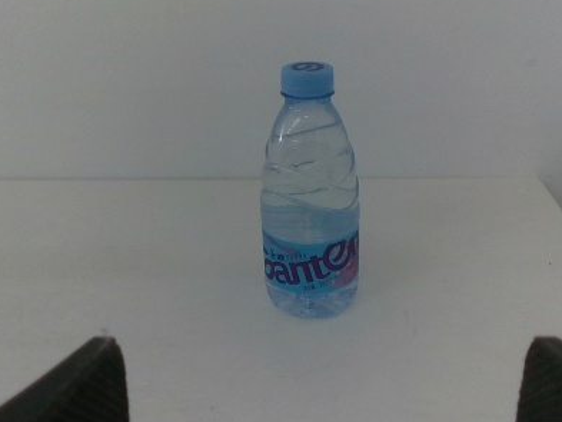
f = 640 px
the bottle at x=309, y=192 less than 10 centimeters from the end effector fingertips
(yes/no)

no

